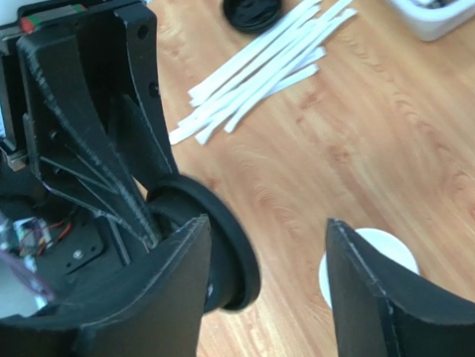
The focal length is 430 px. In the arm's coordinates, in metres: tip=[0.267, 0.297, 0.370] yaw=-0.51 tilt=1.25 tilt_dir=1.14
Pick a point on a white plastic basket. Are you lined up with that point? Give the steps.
White plastic basket: at (433, 22)
Going straight down, the gripper lands at: (341, 303)
Offset right in the image ≈ 0.121 m
Offset up in the image ≈ 0.276 m
Image right, in the arm's axes = (cos(yaw), sin(yaw)) = (cos(-0.51), sin(-0.51)) = (0.873, -0.488)
Image up, in the arm's axes = (-sin(yaw), cos(yaw)) = (0.488, 0.873)
Move = offset right × image right + offset up × image up = 0.121 × (0.873, -0.488) + 0.276 × (0.488, 0.873) = (0.240, 0.182) m
Target = tip + move = (0.267, 0.297) + (0.240, 0.182) = (0.507, 0.479) m
Distance to move = √(0.240² + 0.182²) = 0.301 m
Lined up (within 0.02 m)? 0.301 ≥ 0.02, so no
